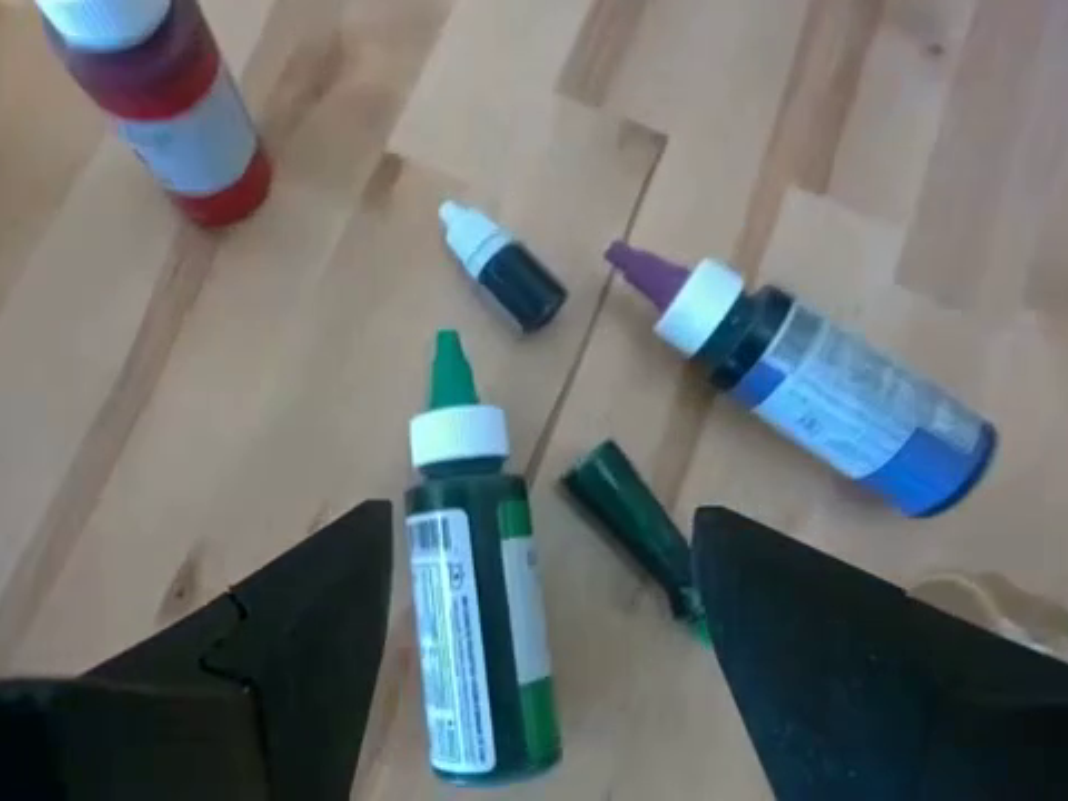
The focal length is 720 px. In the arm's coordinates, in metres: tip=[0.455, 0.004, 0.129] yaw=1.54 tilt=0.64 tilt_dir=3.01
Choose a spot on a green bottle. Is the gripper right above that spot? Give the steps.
Green bottle: at (475, 601)
Going straight down, the gripper lands at: (497, 569)
Error right in the picture ≈ -0.006 m
Error up in the picture ≈ -0.008 m
Picture right, in the arm's axes = (cos(yaw), sin(yaw)) = (cos(1.54), sin(1.54)) = (0.031, 1.000)
Picture up, in the arm's axes = (-sin(yaw), cos(yaw)) = (-1.000, 0.031)
Move = error right * picture right + error up * picture up = -0.006 * (0.031, 1.000) + (-0.008) * (-1.000, 0.031) = (0.008, -0.006) m
Target = tip + move = (0.455, 0.004) + (0.008, -0.006) = (0.463, -0.002) m
Distance to move = sqrt(0.008^2 + (-0.006)^2) = 0.010 m
Lined up (within 0.02 m)? 0.010 < 0.02, so yes
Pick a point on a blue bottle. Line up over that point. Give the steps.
Blue bottle: at (831, 388)
Going straight down, the gripper lands at: (497, 569)
Error right in the picture ≈ 0.092 m
Error up in the picture ≈ 0.049 m
Picture right, in the arm's axes = (cos(yaw), sin(yaw)) = (cos(1.54), sin(1.54)) = (0.031, 1.000)
Picture up, in the arm's axes = (-sin(yaw), cos(yaw)) = (-1.000, 0.031)
Move = error right * picture right + error up * picture up = 0.092 * (0.031, 1.000) + 0.049 * (-1.000, 0.031) = (-0.046, 0.094) m
Target = tip + move = (0.455, 0.004) + (-0.046, 0.094) = (0.409, 0.098) m
Distance to move = sqrt((-0.046)^2 + 0.094^2) = 0.105 m
Lined up before moving (within 0.02 m)? 0.105 >= 0.02, so no
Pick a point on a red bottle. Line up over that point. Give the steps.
Red bottle: at (174, 101)
Going straight down, the gripper lands at: (497, 569)
Error right in the picture ≈ -0.081 m
Error up in the picture ≈ 0.107 m
Picture right, in the arm's axes = (cos(yaw), sin(yaw)) = (cos(1.54), sin(1.54)) = (0.031, 1.000)
Picture up, in the arm's axes = (-sin(yaw), cos(yaw)) = (-1.000, 0.031)
Move = error right * picture right + error up * picture up = -0.081 * (0.031, 1.000) + 0.107 * (-1.000, 0.031) = (-0.110, -0.078) m
Target = tip + move = (0.455, 0.004) + (-0.110, -0.078) = (0.345, -0.074) m
Distance to move = sqrt((-0.110)^2 + (-0.078)^2) = 0.135 m
Lined up before moving (within 0.02 m)? 0.135 >= 0.02, so no
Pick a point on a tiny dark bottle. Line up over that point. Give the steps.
Tiny dark bottle: at (508, 268)
Going straight down, the gripper lands at: (497, 569)
Error right in the picture ≈ 0.004 m
Error up in the picture ≈ 0.089 m
Picture right, in the arm's axes = (cos(yaw), sin(yaw)) = (cos(1.54), sin(1.54)) = (0.031, 1.000)
Picture up, in the arm's axes = (-sin(yaw), cos(yaw)) = (-1.000, 0.031)
Move = error right * picture right + error up * picture up = 0.004 * (0.031, 1.000) + 0.089 * (-1.000, 0.031) = (-0.089, 0.007) m
Target = tip + move = (0.455, 0.004) + (-0.089, 0.007) = (0.366, 0.011) m
Distance to move = sqrt((-0.089)^2 + 0.007^2) = 0.089 m
Lined up before moving (within 0.02 m)? 0.089 >= 0.02, so no
